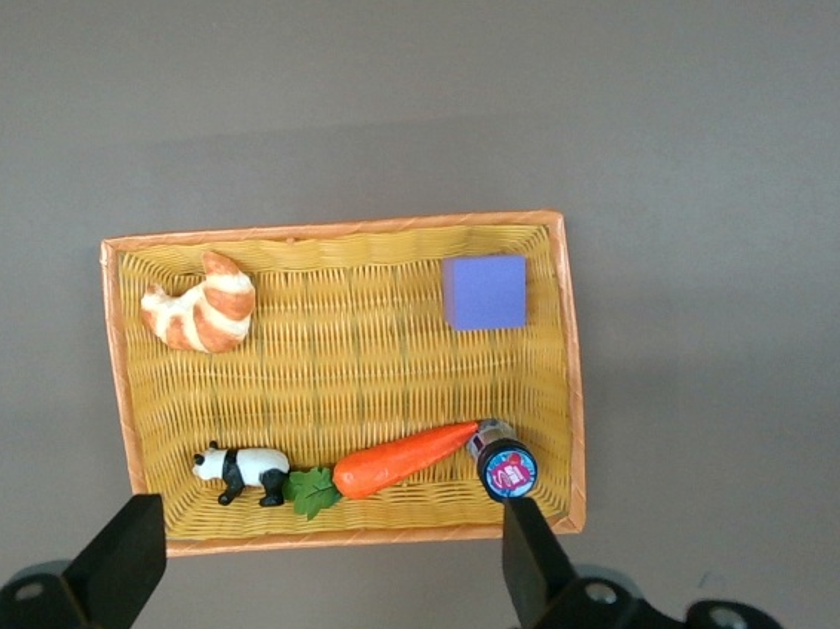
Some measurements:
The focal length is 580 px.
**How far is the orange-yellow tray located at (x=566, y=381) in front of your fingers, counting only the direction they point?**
33.1 centimeters

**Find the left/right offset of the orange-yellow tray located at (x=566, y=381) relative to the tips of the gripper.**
right by 17.9 centimeters

